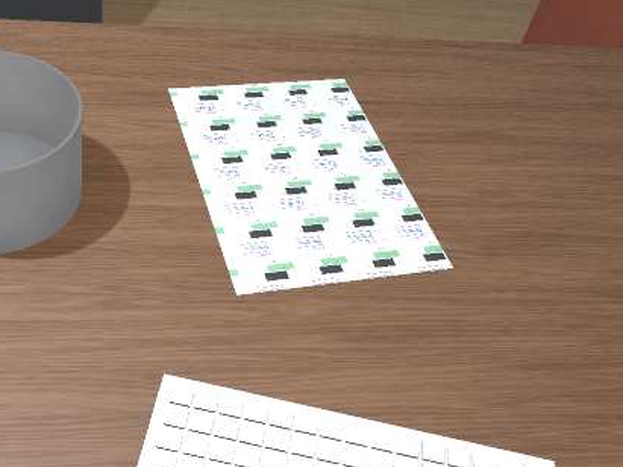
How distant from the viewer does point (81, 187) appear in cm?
71.4

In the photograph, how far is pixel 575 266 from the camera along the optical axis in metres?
0.786

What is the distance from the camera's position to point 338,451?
573 mm

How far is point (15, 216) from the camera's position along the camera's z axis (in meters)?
0.633

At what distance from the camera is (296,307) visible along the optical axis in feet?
2.235

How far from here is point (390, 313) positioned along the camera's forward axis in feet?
2.289

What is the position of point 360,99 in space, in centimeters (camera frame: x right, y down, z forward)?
(5.4, -15.2, 91.4)

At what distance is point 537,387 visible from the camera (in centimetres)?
67.3

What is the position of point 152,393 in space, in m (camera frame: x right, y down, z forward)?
(-0.122, 0.123, 0.593)

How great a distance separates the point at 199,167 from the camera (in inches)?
30.77

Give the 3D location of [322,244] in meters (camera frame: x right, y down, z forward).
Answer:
(0.009, 0.011, 0.739)

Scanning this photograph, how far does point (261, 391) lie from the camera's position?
2.015 ft
